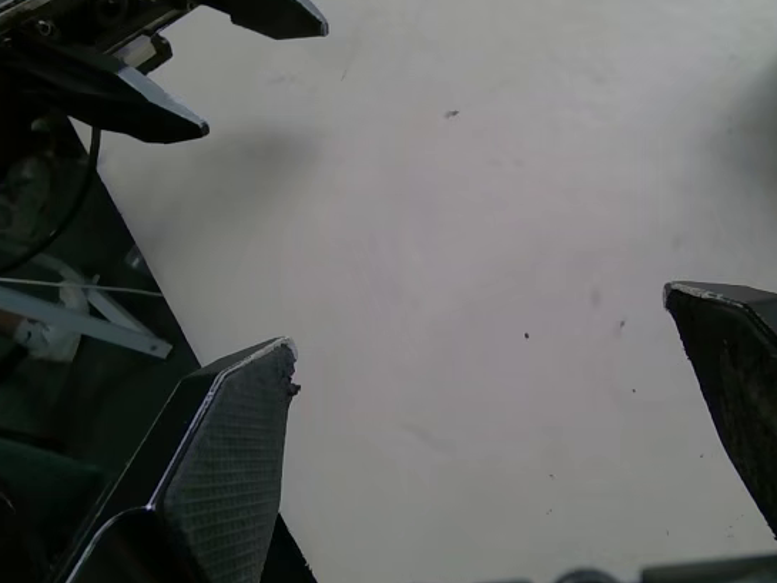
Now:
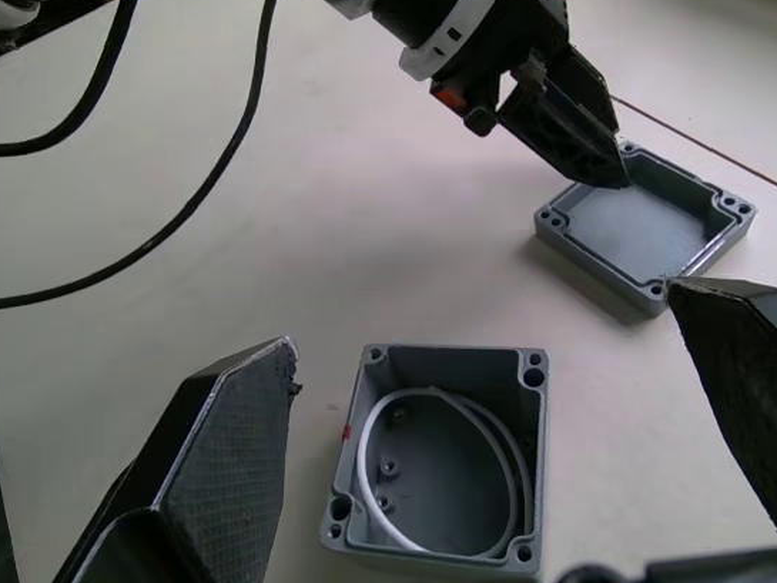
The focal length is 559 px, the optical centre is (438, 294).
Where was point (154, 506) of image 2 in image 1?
on the gripper
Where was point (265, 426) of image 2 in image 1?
on the gripper
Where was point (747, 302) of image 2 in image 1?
on the gripper
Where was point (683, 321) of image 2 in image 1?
on the gripper
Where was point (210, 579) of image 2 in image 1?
on the gripper
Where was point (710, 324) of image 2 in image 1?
on the gripper
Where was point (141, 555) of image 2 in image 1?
on the gripper
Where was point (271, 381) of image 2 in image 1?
on the gripper
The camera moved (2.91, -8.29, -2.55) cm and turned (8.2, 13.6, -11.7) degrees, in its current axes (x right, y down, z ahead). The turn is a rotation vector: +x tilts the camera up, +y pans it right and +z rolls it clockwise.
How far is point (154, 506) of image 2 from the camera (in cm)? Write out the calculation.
In image 1: it moves with the camera, so can't triangulate
Depth: about 6.0 cm
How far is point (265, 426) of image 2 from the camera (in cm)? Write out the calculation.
In image 1: it moves with the camera, so can't triangulate
Depth: about 8.8 cm
